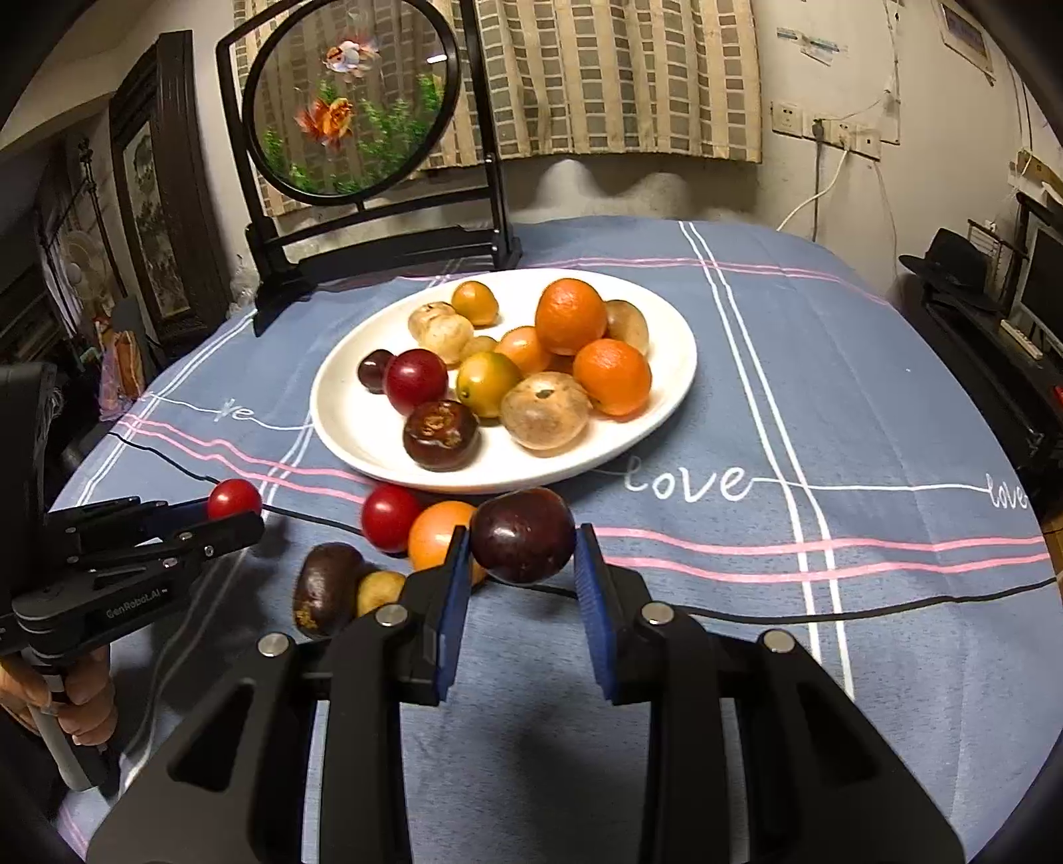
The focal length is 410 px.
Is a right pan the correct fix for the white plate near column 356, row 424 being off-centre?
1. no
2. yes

1. no

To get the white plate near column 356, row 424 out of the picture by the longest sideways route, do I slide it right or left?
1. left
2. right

2. right

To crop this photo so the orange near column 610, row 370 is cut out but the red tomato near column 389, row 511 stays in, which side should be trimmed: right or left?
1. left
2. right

2. right

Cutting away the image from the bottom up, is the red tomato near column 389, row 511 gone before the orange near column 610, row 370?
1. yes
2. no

1. yes

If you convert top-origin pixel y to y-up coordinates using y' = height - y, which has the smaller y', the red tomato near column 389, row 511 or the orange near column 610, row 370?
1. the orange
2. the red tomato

2. the red tomato

